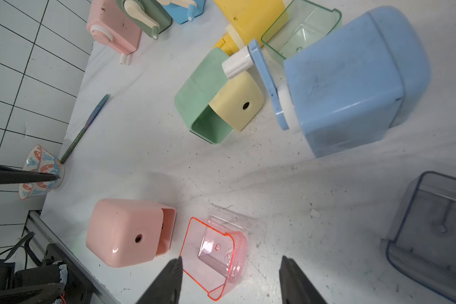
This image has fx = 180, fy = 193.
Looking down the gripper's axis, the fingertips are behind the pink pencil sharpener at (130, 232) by 0.071 m.
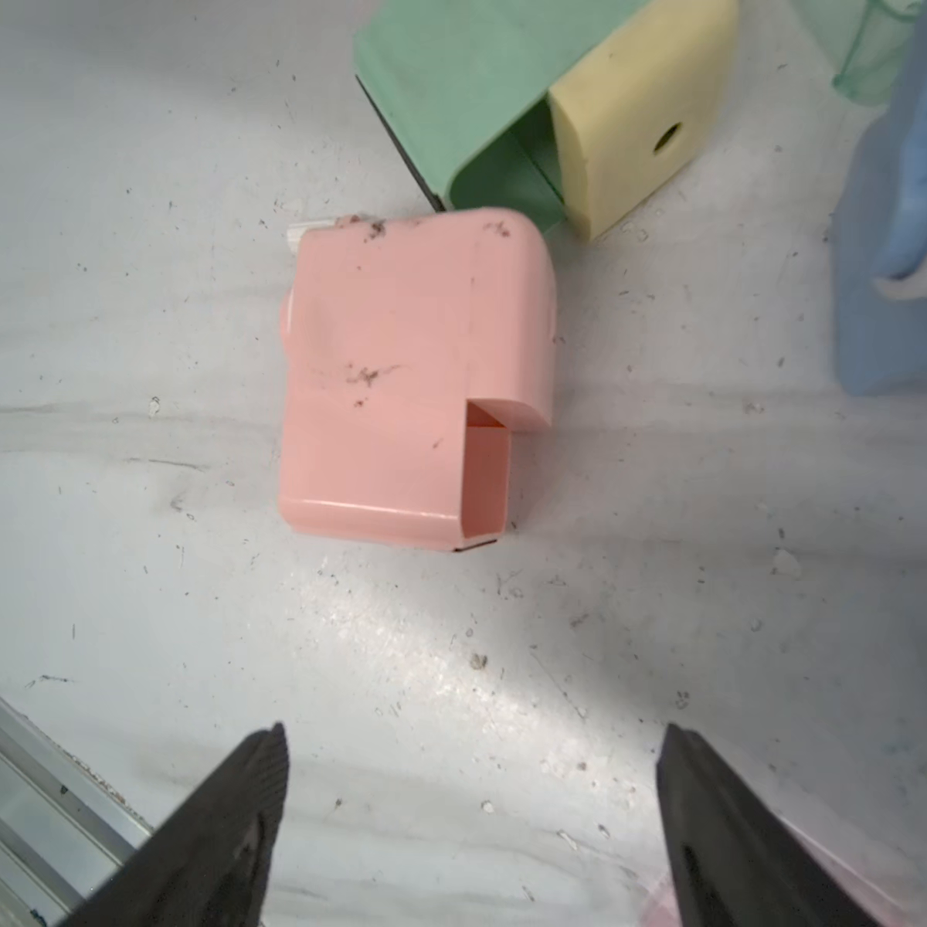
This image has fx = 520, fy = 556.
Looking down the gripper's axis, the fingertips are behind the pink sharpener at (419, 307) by 0.062 m.
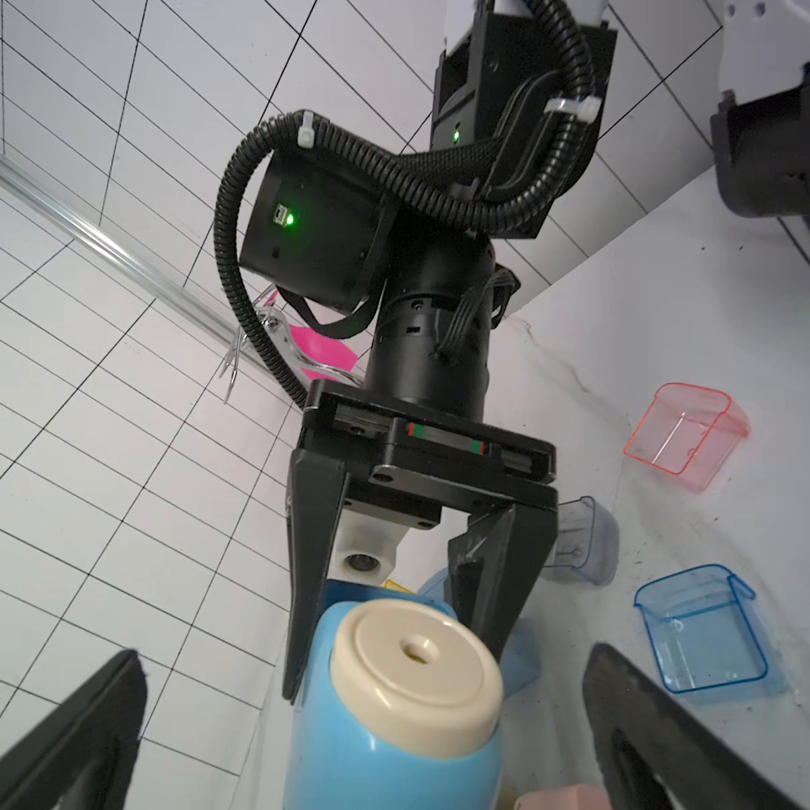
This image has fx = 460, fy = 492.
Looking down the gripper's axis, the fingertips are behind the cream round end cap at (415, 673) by 0.006 m.
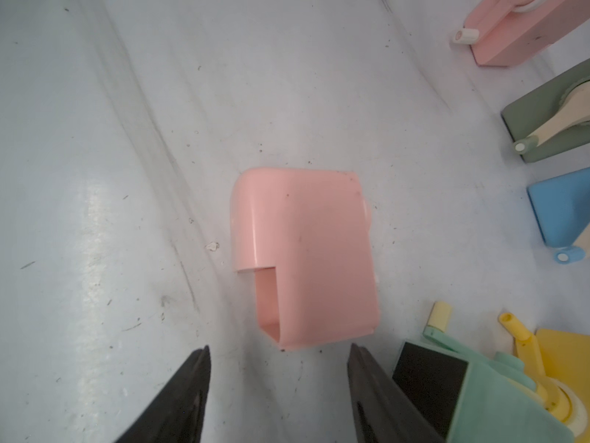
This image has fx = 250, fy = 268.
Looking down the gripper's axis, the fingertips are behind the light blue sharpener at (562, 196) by 0.136 m.
